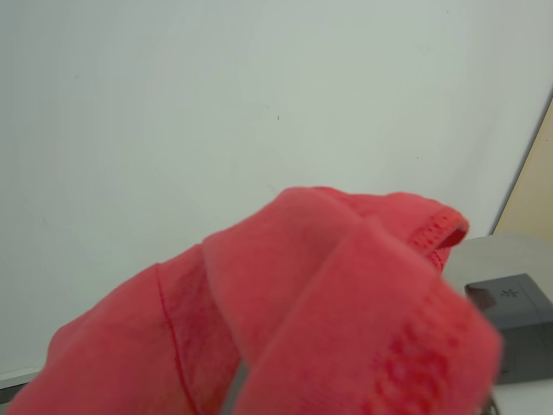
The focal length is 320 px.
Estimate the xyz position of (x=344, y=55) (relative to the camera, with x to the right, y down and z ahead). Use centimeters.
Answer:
(16.2, -36.0, 75.9)

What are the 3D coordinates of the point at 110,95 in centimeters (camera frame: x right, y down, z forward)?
(-26.9, -18.2, 54.6)

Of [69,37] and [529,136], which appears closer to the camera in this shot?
[69,37]

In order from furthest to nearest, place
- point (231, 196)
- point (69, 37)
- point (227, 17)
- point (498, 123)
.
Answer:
point (498, 123)
point (231, 196)
point (227, 17)
point (69, 37)

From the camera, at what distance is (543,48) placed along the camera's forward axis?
1.205 meters

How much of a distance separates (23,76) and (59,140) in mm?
98

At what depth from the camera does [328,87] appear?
0.768 meters

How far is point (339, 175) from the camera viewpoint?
88.0cm

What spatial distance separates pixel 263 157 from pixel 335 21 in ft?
1.122

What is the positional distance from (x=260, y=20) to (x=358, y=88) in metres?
0.306

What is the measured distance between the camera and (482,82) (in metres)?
1.075

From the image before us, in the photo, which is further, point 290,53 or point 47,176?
point 290,53

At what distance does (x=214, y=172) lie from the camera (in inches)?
26.94

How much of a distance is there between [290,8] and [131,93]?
1.170ft

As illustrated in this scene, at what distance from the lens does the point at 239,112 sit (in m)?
0.672

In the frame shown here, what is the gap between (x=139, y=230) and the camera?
0.640m

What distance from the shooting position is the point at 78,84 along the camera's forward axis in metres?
0.519

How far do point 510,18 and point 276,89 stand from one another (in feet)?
3.162

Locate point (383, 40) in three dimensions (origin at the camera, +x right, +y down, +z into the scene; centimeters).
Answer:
(27.2, -42.5, 80.1)

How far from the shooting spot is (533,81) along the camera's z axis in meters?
1.264

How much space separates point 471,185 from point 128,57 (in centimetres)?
129.3

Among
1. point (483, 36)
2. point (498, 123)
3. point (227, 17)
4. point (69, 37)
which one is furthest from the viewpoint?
point (498, 123)

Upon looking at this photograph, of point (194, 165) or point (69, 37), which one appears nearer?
point (69, 37)
